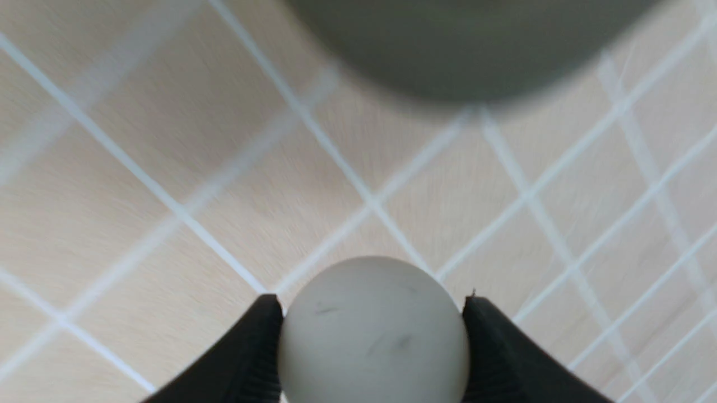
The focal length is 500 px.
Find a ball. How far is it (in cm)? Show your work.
Location: (374, 339)
Edges: (282, 329), (465, 329)
Size in pixels = 465 - 282 = 183 px
True size ≈ 3.6 cm
Depth = focal length * true size / size in pixels = 500 * 3.6 / 183 = 9.8 cm
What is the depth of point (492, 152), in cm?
18.2
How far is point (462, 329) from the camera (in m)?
0.10
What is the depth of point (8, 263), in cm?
14.4
